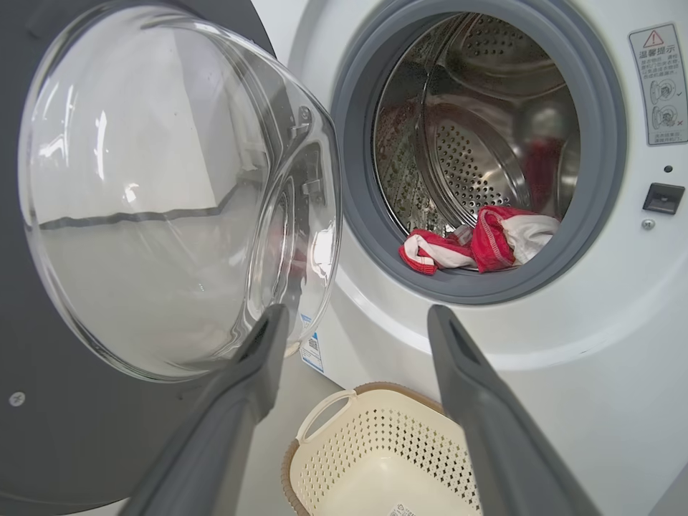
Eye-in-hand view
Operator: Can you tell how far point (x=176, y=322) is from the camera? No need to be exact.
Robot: Approximately 25 cm.
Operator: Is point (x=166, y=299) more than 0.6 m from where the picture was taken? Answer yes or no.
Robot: no
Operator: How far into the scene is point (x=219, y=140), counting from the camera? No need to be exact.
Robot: Maybe 26 cm.
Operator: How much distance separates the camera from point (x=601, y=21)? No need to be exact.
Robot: Around 26 cm.
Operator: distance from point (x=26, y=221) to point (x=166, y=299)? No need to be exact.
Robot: Best guess: 9 cm.
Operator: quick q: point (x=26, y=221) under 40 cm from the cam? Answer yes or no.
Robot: yes
